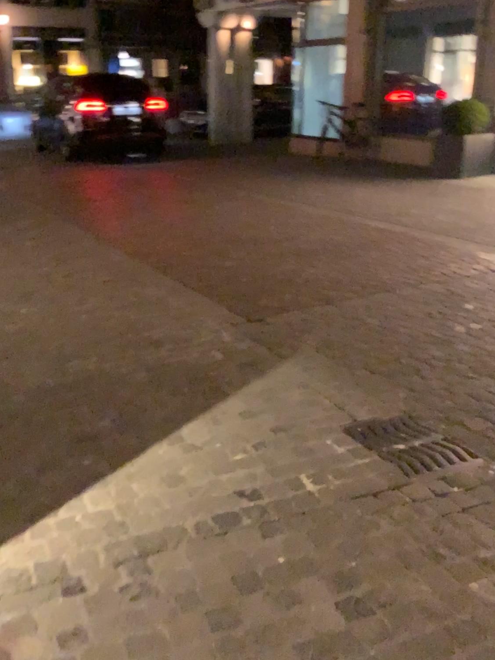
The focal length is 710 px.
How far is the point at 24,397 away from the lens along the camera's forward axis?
3.29 meters

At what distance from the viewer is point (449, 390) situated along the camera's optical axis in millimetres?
3355

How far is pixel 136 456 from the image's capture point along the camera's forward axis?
9.04 feet

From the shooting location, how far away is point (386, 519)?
2.35 metres

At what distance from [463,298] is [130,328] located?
7.09 ft

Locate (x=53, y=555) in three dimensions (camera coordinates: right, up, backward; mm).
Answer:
(-591, -690, -2123)

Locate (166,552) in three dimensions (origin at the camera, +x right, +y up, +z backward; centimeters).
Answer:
(-25, -69, -216)

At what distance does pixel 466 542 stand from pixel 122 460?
4.23 ft

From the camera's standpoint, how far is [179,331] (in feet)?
13.9

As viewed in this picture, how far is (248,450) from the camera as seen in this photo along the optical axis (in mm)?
2821

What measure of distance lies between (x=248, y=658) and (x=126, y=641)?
318mm

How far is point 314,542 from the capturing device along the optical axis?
7.27 feet

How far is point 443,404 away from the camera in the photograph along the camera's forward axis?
10.6 ft

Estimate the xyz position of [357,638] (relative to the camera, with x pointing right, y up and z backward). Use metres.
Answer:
(0.28, -0.80, -1.81)

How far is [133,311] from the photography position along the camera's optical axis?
4596mm

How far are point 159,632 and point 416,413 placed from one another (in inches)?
67.1

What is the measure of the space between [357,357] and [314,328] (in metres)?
0.52
